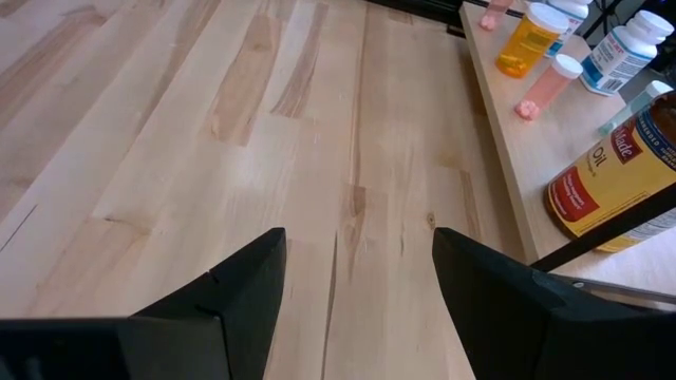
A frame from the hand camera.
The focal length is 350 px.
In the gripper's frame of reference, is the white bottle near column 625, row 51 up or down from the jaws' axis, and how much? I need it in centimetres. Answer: up by 6.4 cm
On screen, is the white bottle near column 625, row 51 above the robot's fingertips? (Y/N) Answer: Y
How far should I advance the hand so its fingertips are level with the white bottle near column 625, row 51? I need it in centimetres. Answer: 30.6 cm
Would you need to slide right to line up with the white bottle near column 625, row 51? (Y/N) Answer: Y
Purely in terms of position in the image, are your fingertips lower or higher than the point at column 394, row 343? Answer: higher
